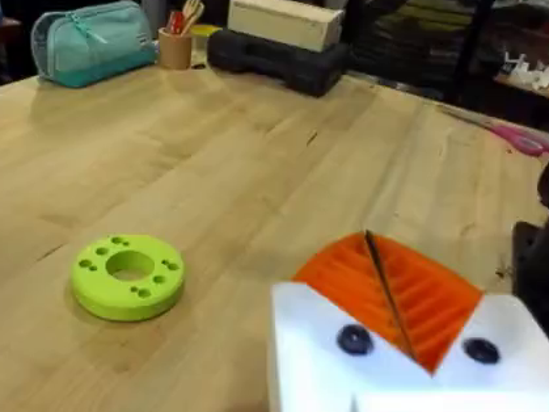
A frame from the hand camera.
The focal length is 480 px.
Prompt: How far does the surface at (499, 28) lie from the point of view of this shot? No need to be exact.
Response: The surface at (499, 28) sits about 1871 mm away.

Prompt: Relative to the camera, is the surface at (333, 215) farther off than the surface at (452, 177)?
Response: no

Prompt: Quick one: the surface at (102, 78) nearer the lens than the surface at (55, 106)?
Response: no

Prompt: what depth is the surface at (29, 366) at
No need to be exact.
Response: Approximately 304 mm.

